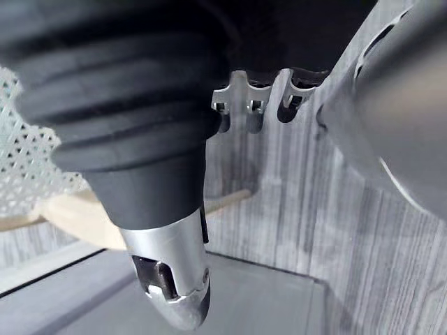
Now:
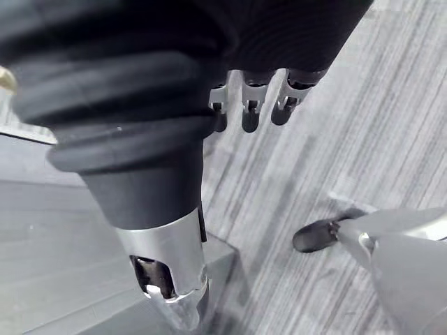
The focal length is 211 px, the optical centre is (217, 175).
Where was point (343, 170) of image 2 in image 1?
hidden
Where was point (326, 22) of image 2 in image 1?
on the gripper
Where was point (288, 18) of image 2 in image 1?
on the gripper
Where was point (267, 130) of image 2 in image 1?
[316, 139]
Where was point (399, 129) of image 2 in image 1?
out of view
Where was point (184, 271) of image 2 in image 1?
on the gripper
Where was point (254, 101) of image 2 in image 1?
on the gripper
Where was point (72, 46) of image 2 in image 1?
on the gripper
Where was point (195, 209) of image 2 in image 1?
on the gripper
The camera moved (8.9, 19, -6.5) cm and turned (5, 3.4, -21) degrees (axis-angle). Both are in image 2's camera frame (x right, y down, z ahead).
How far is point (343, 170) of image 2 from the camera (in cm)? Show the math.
In image 1: hidden, so can't triangulate
Estimated depth ≈ 57.0 cm
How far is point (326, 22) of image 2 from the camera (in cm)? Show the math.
In image 1: it moves with the camera, so can't triangulate
Estimated depth ≈ 6.6 cm
